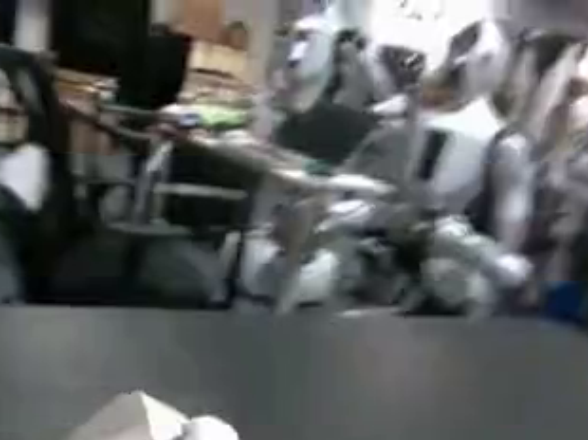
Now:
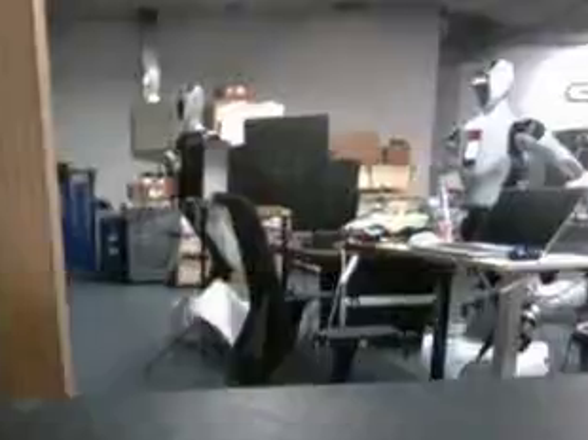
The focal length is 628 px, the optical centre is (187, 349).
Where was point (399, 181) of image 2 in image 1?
[234, 66]
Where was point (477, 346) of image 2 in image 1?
[277, 248]
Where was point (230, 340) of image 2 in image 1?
[35, 213]
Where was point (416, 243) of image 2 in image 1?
[226, 141]
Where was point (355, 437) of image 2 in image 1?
[61, 381]
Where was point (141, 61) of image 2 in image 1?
out of view
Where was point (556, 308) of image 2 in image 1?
[343, 226]
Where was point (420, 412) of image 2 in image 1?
[144, 352]
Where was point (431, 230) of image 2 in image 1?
[245, 128]
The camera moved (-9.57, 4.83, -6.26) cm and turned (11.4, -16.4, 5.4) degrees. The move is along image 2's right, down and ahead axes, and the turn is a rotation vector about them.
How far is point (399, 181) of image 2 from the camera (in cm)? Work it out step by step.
Same point in image 1: (234, 66)
Lens distortion: small
Without the rotation = (234, 66) rotated by (-11.4, 16.4, -5.4) degrees = (393, 183)
Shift in x = 393 − 399 = -6 px, too small to triangulate
Depth ≈ 656.6 cm
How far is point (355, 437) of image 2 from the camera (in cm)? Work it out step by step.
Same point in image 1: (61, 381)
Lens distortion: small
Without the rotation = (61, 381) rotated by (-11.4, 16.4, -5.4) degrees = (251, 512)
Shift in x = 251 − 355 = -104 px
Pixels from centre = 251 − 187 = 64 px
Depth = (focal length × move right − pixels from centre × move ahead) ÷ shift = (628 × (-9.57) − 64 × (-6.26)) ÷ (-104) = (-6009.96 − (-400.64)) ÷ (-104) = -5609.32 ÷ (-104) = 53.9 cm
